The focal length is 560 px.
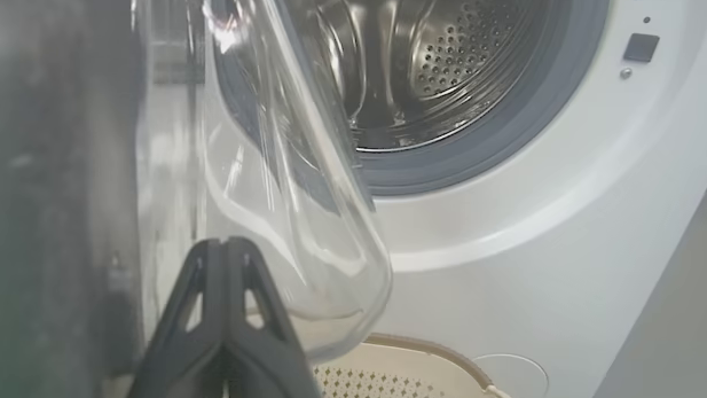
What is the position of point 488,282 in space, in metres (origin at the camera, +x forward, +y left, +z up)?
(0.577, -0.124, -0.078)

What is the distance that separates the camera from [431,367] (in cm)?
61.4

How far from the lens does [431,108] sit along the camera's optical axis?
0.559m

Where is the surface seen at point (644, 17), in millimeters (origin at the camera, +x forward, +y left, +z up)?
(466, -218, 138)

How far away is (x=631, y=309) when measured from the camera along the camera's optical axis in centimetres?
59.4

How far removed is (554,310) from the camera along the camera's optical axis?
596mm

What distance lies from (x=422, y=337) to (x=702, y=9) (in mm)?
372

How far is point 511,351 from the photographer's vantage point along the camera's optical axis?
0.625m

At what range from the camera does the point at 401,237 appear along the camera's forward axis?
0.570 metres

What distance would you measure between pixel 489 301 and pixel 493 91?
20.2cm

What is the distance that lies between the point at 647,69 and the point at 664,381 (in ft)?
1.675

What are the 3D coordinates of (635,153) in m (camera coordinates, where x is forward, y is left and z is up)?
(0.511, -0.226, 0.039)

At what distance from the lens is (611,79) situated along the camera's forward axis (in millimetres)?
492

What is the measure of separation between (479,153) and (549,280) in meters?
0.146

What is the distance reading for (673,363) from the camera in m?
0.867

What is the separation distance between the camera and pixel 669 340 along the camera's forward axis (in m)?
0.910
